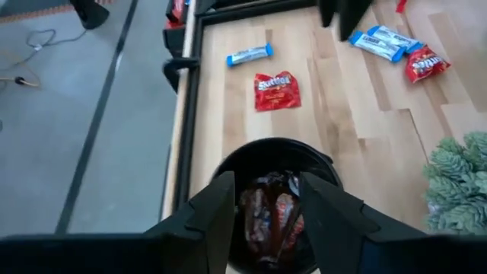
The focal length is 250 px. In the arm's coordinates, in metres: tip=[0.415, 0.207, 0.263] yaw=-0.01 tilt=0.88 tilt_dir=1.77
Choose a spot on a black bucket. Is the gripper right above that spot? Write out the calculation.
Black bucket: at (271, 154)
Where the gripper would land: (299, 242)
Offset right in the picture: about -0.021 m
Offset up in the picture: about 0.095 m
Picture right, in the arm's axes = (cos(yaw), sin(yaw)) = (cos(-0.01), sin(-0.01)) = (1.000, -0.010)
Picture up, in the arm's axes = (-sin(yaw), cos(yaw)) = (0.010, 1.000)
Move = offset right * picture right + offset up * picture up = -0.021 * (1.000, -0.010) + 0.095 * (0.010, 1.000) = (-0.020, 0.095) m
Goal = tip + move = (0.415, 0.207) + (-0.020, 0.095) = (0.395, 0.302) m
Distance to move = sqrt((-0.020)^2 + 0.095^2) = 0.097 m
Lined up (within 0.02 m)? 0.097 >= 0.02, so no
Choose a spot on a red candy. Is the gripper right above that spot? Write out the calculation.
Red candy: at (427, 65)
Where the gripper would land: (299, 242)
Offset right in the picture: about 0.226 m
Offset up in the picture: about 0.254 m
Picture right, in the arm's axes = (cos(yaw), sin(yaw)) = (cos(-0.01), sin(-0.01)) = (1.000, -0.010)
Picture up, in the arm's axes = (-sin(yaw), cos(yaw)) = (0.010, 1.000)
Move = offset right * picture right + offset up * picture up = 0.226 * (1.000, -0.010) + 0.254 * (0.010, 1.000) = (0.229, 0.252) m
Goal = tip + move = (0.415, 0.207) + (0.229, 0.252) = (0.644, 0.459) m
Distance to move = sqrt(0.229^2 + 0.252^2) = 0.341 m
Lined up (within 0.02 m)? 0.341 >= 0.02, so no
